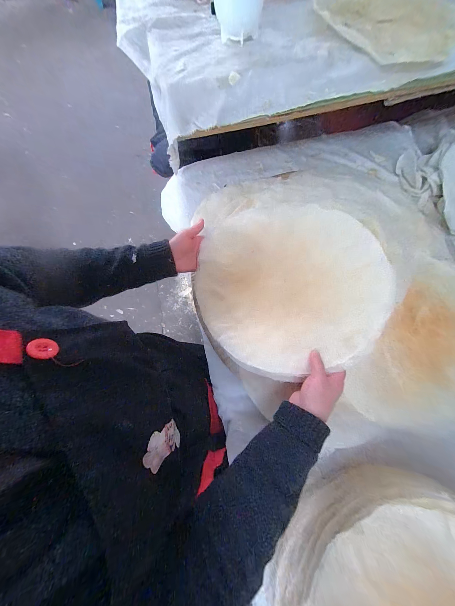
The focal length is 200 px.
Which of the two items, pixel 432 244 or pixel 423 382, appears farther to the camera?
pixel 432 244

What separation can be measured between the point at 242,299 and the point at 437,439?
17.13 inches

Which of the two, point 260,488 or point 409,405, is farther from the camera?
point 409,405

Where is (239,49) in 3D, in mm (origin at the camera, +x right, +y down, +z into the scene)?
(29, -596, 479)

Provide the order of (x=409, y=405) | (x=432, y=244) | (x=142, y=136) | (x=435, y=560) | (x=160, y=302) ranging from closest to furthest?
(x=435, y=560) → (x=409, y=405) → (x=432, y=244) → (x=160, y=302) → (x=142, y=136)

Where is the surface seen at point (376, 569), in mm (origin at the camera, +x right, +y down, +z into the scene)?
(188, 338, 257)

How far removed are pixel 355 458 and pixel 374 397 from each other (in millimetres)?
114

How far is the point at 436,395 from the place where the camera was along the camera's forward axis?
1.272ft

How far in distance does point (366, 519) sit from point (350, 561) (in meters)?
0.051

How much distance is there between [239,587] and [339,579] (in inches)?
5.70

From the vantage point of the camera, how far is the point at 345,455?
37.0 cm

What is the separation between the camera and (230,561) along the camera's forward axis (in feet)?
0.713

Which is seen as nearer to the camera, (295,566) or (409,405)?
(295,566)

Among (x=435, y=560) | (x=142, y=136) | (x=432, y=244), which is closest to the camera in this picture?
(x=435, y=560)

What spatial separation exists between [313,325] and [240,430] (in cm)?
24.2

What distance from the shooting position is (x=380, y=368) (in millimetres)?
391

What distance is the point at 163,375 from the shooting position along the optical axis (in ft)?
1.053

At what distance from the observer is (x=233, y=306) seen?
16.24 inches

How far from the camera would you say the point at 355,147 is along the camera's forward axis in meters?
0.592

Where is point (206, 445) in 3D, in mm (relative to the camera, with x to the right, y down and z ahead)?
(-37, 249, 355)

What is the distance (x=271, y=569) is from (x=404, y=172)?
0.917 m

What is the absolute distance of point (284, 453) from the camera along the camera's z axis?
0.285m

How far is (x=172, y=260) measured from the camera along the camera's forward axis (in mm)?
408
